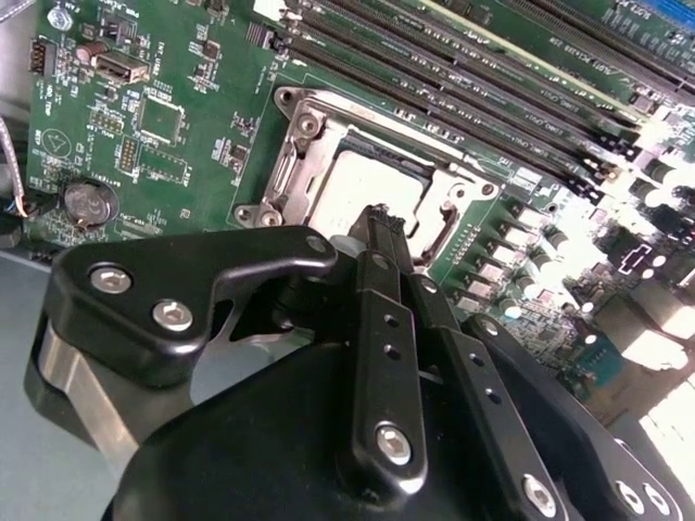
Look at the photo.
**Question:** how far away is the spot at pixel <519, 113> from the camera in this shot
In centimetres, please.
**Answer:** approximately 17.0 cm

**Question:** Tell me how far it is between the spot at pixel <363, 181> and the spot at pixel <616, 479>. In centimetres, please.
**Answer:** approximately 13.2 cm

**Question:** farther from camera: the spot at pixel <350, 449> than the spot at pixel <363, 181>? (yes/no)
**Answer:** no

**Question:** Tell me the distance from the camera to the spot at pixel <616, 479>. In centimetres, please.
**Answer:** approximately 8.0 cm

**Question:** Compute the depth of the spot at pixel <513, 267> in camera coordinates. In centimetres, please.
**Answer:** approximately 20.9 cm

